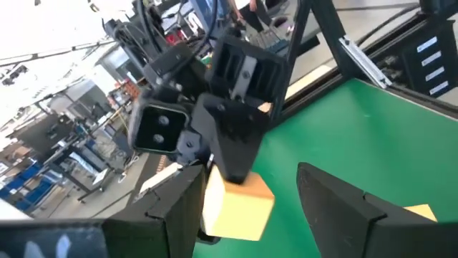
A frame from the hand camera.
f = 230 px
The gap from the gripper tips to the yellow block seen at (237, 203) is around 0.023 meters.
